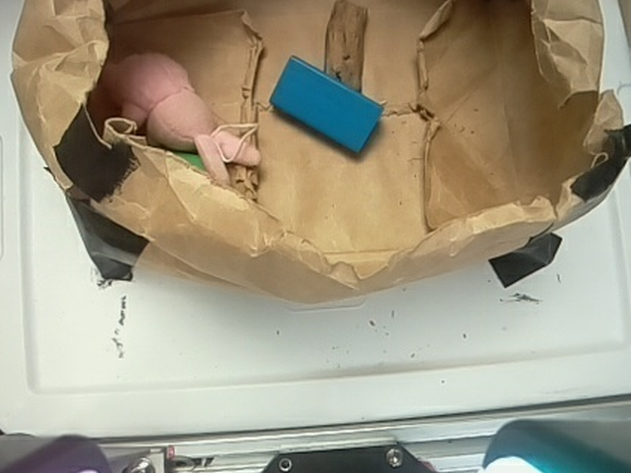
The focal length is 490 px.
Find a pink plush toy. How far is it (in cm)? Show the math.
Pixel: (148, 84)
Endpoints: (117, 63), (239, 164)
Size in pixels = sqrt((239 - 117)**2 + (164 - 63)**2) = 158 px
Actual size ~ 8.8 cm
Distance from the camera = focal length * actual size / size in pixels = 490 * 8.8 / 158 = 27.3 cm
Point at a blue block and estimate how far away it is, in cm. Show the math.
Pixel: (337, 111)
Endpoints: (279, 79), (372, 131)
Size in pixels = sqrt((372 - 279)**2 + (131 - 79)**2) = 107 px
Actual size ~ 6.0 cm
Distance from the camera = focal length * actual size / size in pixels = 490 * 6.0 / 107 = 27.5 cm
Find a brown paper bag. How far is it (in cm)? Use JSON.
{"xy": [482, 155], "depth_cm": 29.0}
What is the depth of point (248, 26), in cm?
29.0
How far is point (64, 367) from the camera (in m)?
0.290
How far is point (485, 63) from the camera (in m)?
0.291
